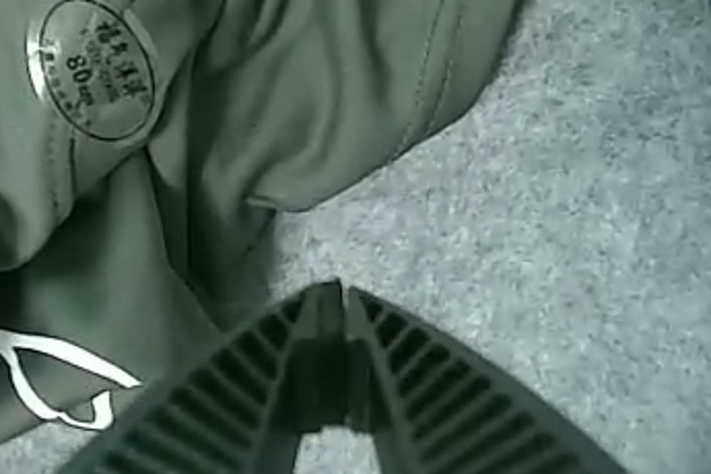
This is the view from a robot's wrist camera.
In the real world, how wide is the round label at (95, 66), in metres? 0.030
